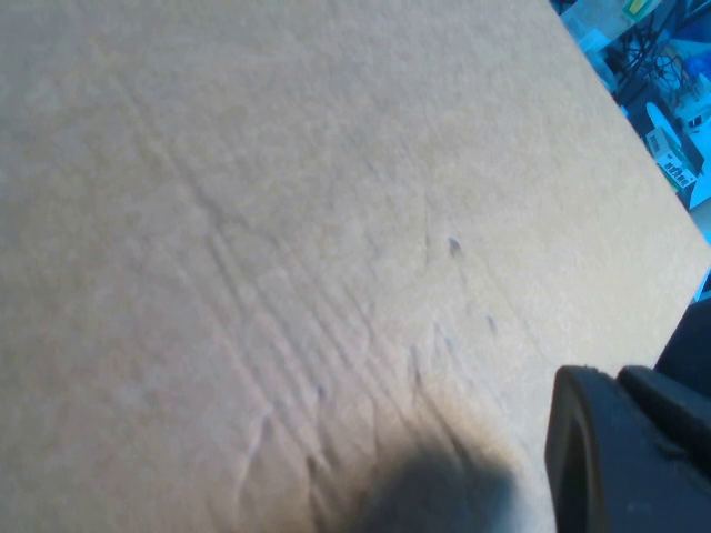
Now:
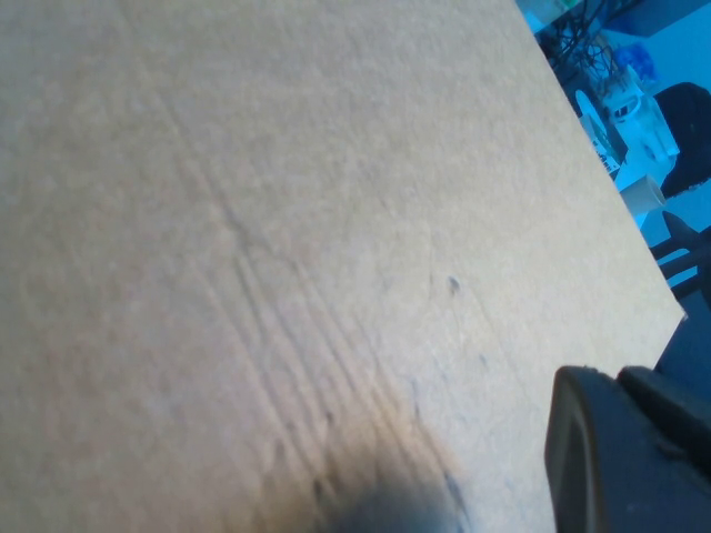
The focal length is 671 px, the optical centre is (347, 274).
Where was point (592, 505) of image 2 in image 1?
on the gripper
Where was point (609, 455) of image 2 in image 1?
on the gripper
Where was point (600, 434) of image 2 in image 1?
on the gripper
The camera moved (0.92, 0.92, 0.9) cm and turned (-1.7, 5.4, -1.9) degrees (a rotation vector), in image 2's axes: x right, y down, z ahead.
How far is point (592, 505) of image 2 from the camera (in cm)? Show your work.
In image 1: it moves with the camera, so can't triangulate
Estimated depth ≈ 7.6 cm
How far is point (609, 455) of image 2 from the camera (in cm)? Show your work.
In image 1: it moves with the camera, so can't triangulate
Estimated depth ≈ 8.5 cm
